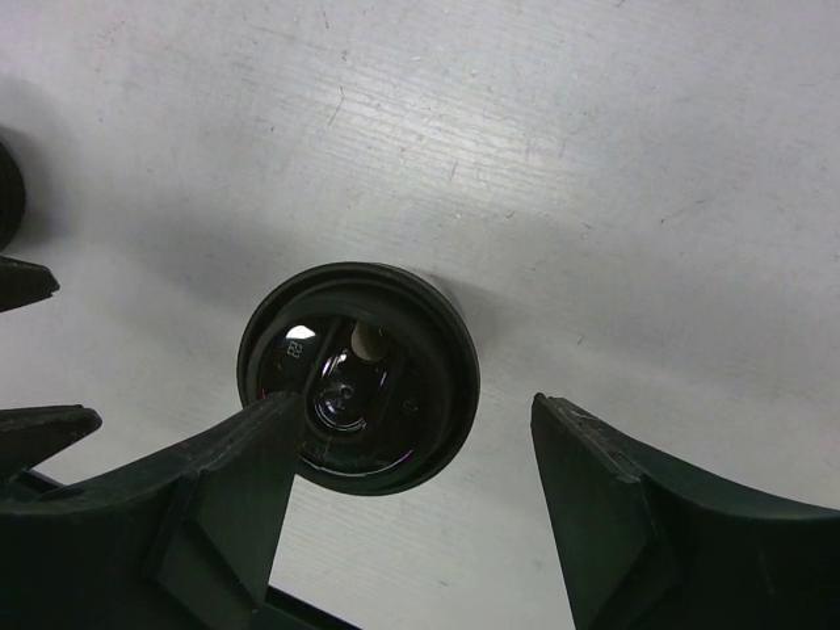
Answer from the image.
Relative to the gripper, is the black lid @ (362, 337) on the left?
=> yes
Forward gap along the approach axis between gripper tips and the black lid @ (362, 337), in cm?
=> 2.2 cm
